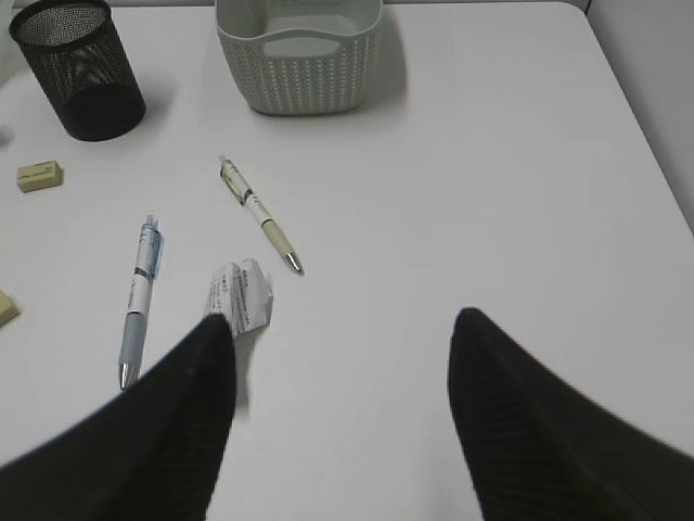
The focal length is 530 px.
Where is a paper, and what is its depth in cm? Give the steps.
Position in the image: (240, 288)
Opposite edges: (223, 266), (250, 332)
Span in pixels = sqrt((250 - 223)**2 + (332 - 266)**2) = 71 px
True span ~ 4.9 cm
Depth = focal length * true span / span in pixels = 530 * 4.9 / 71 = 36.6 cm
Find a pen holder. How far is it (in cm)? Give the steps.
Position in the image: (100, 78)
Opposite edges: (43, 86), (121, 47)
Span in pixels = sqrt((121 - 43)**2 + (86 - 47)**2) = 87 px
True span ~ 7.2 cm
Depth = focal length * true span / span in pixels = 530 * 7.2 / 87 = 43.9 cm
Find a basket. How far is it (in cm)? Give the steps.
Position in the image: (301, 56)
Opposite edges: (226, 57), (376, 57)
Span in pixels = 376 - 226 = 150 px
True span ~ 13.1 cm
Depth = focal length * true span / span in pixels = 530 * 13.1 / 150 = 46.3 cm
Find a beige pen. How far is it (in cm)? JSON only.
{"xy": [232, 178], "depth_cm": 45.7}
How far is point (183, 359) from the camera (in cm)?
9.5
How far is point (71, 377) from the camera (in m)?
0.358
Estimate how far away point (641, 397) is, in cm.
34.2
